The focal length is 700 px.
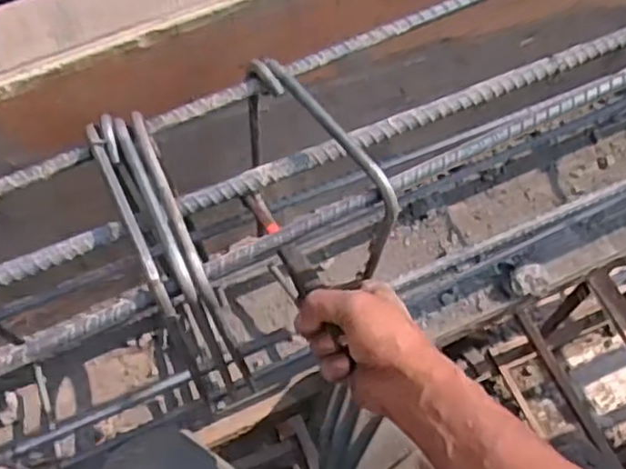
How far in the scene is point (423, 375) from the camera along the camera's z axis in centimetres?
46.9

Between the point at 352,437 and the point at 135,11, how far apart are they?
394 millimetres

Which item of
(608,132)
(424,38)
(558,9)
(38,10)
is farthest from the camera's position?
(608,132)

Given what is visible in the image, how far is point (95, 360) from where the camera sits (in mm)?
794

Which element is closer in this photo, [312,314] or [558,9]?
[312,314]

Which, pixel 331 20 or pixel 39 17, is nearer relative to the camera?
pixel 39 17

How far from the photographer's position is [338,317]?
494 millimetres

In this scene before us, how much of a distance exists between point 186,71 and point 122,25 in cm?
5.6

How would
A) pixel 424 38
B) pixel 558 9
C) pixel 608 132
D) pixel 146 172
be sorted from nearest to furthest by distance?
1. pixel 146 172
2. pixel 424 38
3. pixel 558 9
4. pixel 608 132

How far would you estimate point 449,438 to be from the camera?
0.451 meters

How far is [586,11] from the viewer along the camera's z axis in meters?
0.719

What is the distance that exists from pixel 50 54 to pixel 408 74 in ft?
1.113

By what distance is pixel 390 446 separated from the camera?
1.910ft

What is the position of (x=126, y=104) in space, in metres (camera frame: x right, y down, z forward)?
(-0.140, -0.098, 0.526)

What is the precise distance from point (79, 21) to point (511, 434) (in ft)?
1.322

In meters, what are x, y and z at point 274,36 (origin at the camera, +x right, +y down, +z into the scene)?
(-0.030, -0.152, 0.538)

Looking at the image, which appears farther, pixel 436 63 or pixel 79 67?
pixel 436 63

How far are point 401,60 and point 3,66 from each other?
0.345 meters

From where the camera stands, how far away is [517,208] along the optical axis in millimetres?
854

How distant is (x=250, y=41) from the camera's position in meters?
0.529

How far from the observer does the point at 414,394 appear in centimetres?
47.1

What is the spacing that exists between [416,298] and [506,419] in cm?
35.0

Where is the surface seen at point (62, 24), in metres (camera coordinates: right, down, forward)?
(-0.177, -0.149, 0.494)
